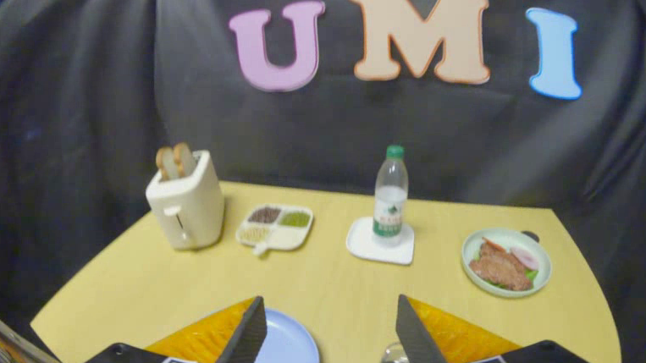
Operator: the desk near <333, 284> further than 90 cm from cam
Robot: no
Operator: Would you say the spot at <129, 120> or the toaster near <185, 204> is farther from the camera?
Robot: the spot at <129, 120>
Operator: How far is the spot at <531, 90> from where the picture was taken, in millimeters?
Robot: 506 mm
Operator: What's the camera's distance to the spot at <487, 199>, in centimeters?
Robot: 67 cm
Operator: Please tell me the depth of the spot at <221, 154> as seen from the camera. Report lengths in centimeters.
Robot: 89 cm
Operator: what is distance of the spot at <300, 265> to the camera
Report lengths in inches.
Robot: 20 in
